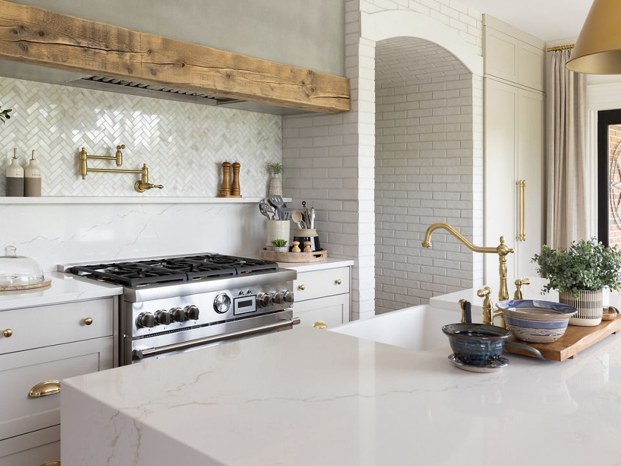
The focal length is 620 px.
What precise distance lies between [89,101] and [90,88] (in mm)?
70

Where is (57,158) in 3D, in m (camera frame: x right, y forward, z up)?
(-1.34, 3.21, 0.39)

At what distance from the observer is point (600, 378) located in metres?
1.53

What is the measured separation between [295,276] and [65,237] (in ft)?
4.19

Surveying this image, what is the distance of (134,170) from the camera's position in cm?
353

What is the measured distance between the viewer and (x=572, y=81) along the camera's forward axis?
227 inches

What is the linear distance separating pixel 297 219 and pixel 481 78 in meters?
2.18

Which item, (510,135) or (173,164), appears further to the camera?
(510,135)

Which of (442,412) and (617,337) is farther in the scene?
(617,337)

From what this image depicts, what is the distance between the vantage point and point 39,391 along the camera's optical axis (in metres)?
2.49

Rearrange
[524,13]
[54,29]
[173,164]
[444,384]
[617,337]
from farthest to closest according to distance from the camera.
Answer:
[524,13] → [173,164] → [54,29] → [617,337] → [444,384]

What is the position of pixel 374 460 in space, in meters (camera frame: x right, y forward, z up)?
(0.10, 1.02, -0.37)

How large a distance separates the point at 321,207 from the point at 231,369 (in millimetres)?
2745

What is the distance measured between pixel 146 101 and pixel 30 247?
1083 mm

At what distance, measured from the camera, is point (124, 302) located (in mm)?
2733

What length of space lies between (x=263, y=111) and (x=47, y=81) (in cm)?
153

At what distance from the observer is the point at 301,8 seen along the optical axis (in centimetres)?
375

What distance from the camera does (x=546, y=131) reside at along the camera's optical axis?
607 cm

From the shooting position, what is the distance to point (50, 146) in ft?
10.4

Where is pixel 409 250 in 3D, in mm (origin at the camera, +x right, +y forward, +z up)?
(863, 5459, -151)

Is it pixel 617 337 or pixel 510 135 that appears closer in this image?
pixel 617 337

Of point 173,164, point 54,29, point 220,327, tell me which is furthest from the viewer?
point 173,164

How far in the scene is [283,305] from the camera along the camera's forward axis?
344 centimetres
